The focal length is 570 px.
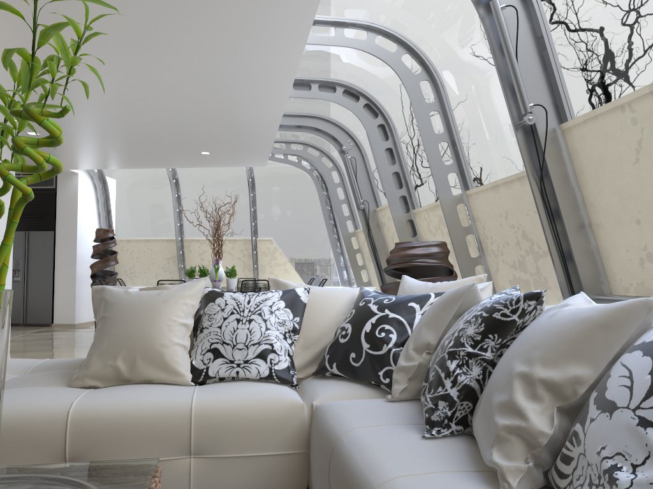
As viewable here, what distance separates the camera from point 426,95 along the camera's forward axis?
218 inches

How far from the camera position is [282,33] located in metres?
4.51

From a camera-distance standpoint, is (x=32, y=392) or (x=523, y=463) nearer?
(x=523, y=463)

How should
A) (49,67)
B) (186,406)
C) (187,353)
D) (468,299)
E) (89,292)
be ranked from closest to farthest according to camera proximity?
1. (49,67)
2. (468,299)
3. (186,406)
4. (187,353)
5. (89,292)

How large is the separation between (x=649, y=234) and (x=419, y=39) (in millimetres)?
2751

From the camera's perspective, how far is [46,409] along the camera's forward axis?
2168 millimetres

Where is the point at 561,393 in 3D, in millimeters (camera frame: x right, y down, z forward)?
(537, 340, 1293)

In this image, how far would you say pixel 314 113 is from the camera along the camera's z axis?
797 centimetres

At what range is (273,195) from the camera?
11.4 m

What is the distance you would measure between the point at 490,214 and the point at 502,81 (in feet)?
4.73

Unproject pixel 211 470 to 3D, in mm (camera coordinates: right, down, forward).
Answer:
(-449, 884, 2205)

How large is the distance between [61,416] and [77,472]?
2.15ft

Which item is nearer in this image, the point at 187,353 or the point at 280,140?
the point at 187,353

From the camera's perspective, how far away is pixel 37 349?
734cm

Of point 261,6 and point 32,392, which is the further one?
point 261,6

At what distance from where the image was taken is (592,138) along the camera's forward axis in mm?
3328

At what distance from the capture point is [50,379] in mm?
2649

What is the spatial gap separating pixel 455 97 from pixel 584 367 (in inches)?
160

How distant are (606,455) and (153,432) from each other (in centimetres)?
169

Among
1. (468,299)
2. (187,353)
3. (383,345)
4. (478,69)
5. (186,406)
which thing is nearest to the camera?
(468,299)

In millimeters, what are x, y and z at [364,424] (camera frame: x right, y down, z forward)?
(126, 600, 1883)

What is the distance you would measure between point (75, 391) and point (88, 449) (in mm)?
354

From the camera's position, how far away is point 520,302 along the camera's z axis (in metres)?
1.69
